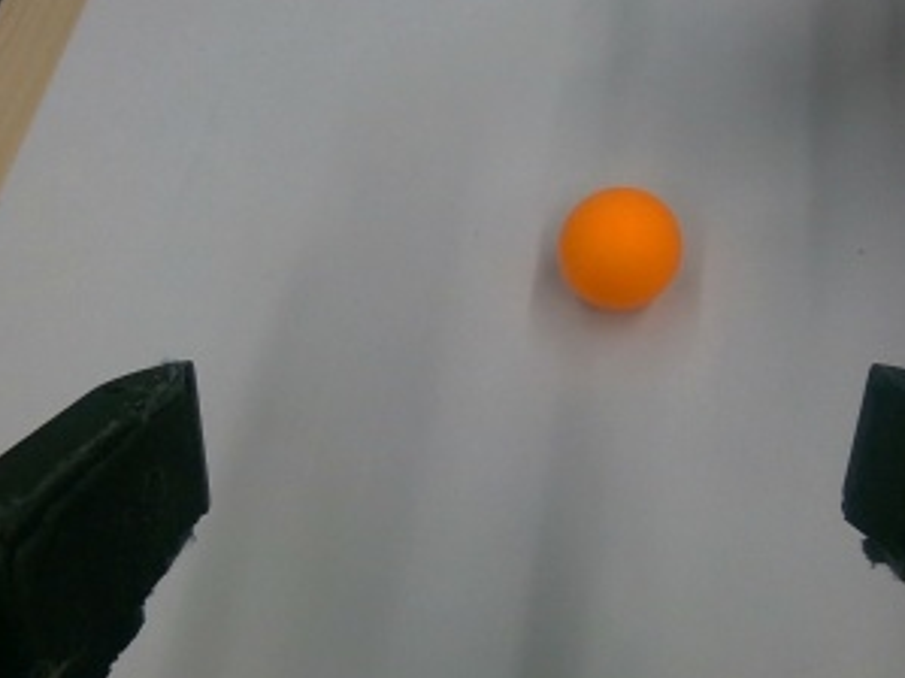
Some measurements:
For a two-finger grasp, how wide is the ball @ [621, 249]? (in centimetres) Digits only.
4.0
